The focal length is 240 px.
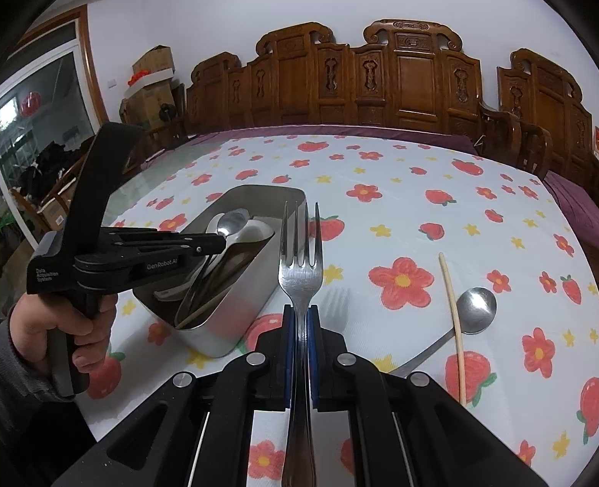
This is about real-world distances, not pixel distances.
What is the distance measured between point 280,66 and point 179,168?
1.025 metres

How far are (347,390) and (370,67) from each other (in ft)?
4.454

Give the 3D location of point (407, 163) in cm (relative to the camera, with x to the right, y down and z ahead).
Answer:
(22.3, -16.8, 43.3)

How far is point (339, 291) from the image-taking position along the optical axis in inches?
8.97

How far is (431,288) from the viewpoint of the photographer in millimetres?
209

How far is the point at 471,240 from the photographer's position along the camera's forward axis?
0.247 meters

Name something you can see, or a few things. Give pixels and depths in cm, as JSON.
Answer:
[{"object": "white strawberry-and-flower tablecloth", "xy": [415, 210], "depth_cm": 30.8}, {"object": "tin", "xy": [240, 302], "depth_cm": 19.0}, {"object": "steel four-tine fork", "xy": [300, 264], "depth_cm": 14.7}, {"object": "loose pale chopstick", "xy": [454, 313], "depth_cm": 17.7}]

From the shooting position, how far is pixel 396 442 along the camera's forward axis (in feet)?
0.129

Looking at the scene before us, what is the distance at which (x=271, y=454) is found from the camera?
11.9 cm

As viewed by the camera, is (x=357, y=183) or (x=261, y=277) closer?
(x=261, y=277)

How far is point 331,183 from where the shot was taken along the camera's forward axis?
39.7 centimetres

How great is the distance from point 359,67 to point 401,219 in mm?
1142

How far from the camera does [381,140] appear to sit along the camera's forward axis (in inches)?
21.94

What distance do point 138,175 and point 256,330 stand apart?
91.7 cm

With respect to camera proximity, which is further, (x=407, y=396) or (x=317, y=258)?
(x=317, y=258)

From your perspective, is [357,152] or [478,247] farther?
[357,152]

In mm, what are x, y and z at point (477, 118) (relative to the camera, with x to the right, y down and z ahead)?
(862, -625, 780)

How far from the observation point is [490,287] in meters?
0.191
